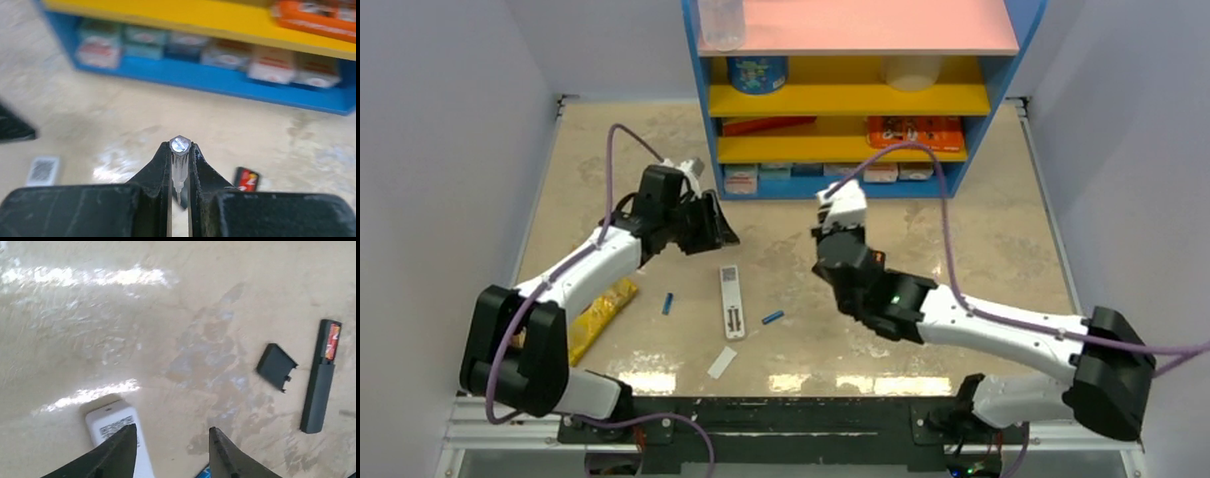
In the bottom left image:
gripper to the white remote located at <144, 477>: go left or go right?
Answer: left
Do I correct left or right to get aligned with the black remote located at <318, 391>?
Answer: right
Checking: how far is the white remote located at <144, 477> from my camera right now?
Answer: 23.2 centimetres
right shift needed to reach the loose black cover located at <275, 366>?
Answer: yes
